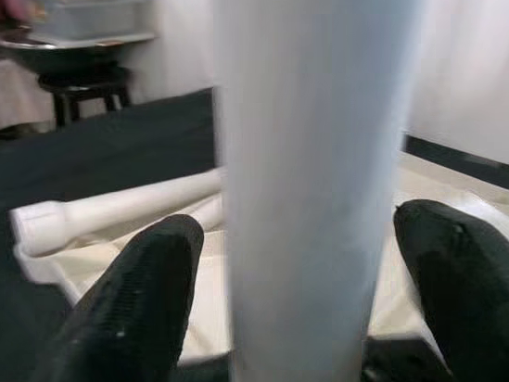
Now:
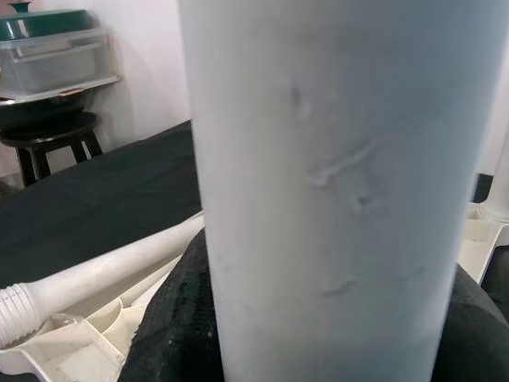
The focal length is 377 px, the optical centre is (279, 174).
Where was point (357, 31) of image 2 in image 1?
out of view
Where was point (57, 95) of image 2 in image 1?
[95, 44]
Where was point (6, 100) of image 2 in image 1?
[46, 44]
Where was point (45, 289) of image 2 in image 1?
[76, 210]
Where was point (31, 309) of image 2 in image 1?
[62, 225]
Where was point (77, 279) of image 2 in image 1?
[106, 205]
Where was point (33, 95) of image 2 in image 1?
[73, 43]
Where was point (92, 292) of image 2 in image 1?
[118, 220]
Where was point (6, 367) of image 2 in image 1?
[36, 274]
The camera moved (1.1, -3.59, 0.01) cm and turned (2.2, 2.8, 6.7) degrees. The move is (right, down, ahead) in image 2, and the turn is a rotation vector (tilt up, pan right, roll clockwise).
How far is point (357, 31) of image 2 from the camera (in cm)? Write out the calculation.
In image 1: out of view, so can't triangulate
Depth ≈ 4.5 cm
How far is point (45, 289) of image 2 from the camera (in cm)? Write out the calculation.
In image 1: (76, 210)
Lens distortion: small
Without the rotation = (76, 210) rotated by (-2.2, -2.8, -6.7) degrees = (57, 251)
Shift in y = 251 − 289 = -38 px
Pixels from centre = 251 − 174 = 77 px
Depth = (focal length × move down − pixels from centre × move ahead) ÷ shift = (377 × (-3.59) − 77 × 0.01) ÷ (-38) = (-1353.43 − 0.77) ÷ (-38) = -1354.2 ÷ (-38) = 35.6 cm
